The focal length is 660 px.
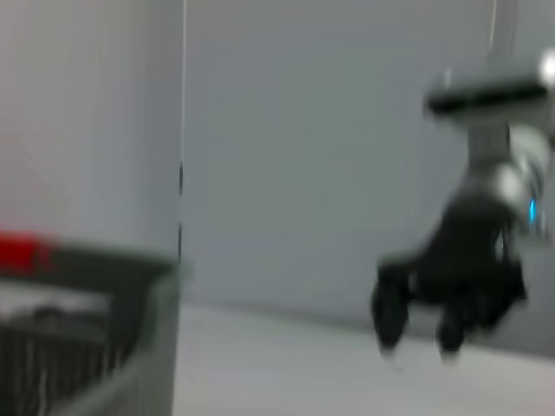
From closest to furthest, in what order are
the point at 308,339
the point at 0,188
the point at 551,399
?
1. the point at 0,188
2. the point at 551,399
3. the point at 308,339

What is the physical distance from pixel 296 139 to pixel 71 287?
1.614 feet

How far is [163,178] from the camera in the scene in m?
0.87

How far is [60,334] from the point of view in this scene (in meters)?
0.45

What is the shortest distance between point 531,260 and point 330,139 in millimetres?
299

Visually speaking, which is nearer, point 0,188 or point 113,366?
point 113,366

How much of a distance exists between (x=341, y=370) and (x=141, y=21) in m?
0.47

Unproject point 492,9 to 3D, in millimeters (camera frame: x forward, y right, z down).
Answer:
(812, 261, -242)

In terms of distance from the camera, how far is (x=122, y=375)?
0.31 metres

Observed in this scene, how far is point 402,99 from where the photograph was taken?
0.85 metres

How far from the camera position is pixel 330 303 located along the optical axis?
0.91 metres

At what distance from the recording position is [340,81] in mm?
861

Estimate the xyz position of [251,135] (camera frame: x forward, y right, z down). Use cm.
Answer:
(89.8, -3.5, -9.9)

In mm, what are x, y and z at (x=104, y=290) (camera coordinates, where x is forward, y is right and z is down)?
(435, -114, 54)

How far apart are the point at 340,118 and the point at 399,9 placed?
0.15 m

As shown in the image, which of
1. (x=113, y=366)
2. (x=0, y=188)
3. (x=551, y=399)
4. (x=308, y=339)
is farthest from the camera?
(x=308, y=339)

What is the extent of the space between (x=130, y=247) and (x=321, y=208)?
0.26 metres

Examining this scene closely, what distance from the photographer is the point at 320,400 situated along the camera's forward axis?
0.65m

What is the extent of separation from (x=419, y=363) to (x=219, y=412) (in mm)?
261

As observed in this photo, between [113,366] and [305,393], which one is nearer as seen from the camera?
[113,366]

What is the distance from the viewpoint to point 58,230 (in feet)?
2.18

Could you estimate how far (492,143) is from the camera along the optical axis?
1.715 feet

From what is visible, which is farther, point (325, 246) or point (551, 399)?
point (325, 246)
